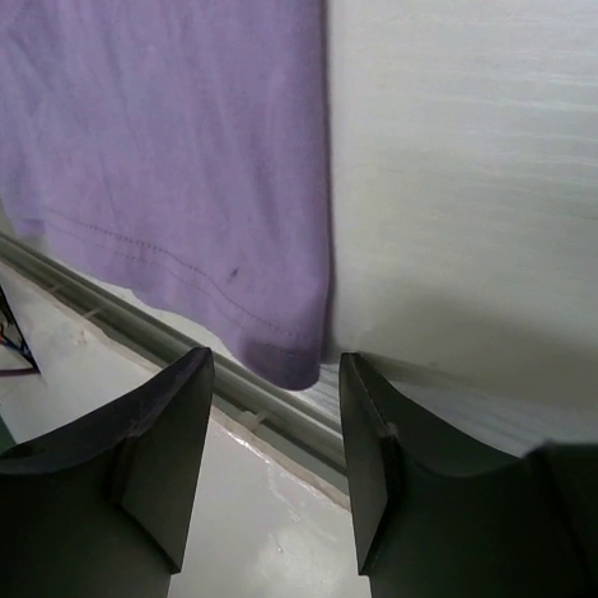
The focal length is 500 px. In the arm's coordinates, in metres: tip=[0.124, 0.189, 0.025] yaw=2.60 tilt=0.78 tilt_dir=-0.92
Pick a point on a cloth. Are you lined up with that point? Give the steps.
Cloth: pixel (150, 125)
Where the gripper would land if lowered straight down: (298, 347)
Error right in the image ≈ -0.069 m
Error up in the image ≈ 0.054 m
Image right, in the arm's axes = (cos(yaw), sin(yaw)) = (cos(2.60), sin(2.60)) = (-0.857, 0.516)
Image up, in the arm's axes = (-sin(yaw), cos(yaw)) = (-0.516, -0.857)
Move = error right * image right + error up * image up = -0.069 * (-0.857, 0.516) + 0.054 * (-0.516, -0.857) = (0.031, -0.082) m
Target = tip + move = (0.124, 0.189) + (0.031, -0.082) = (0.155, 0.107) m
Length of the move = sqrt(0.031^2 + (-0.082)^2) = 0.088 m
Lined up (within 0.02 m)? 0.088 >= 0.02, so no
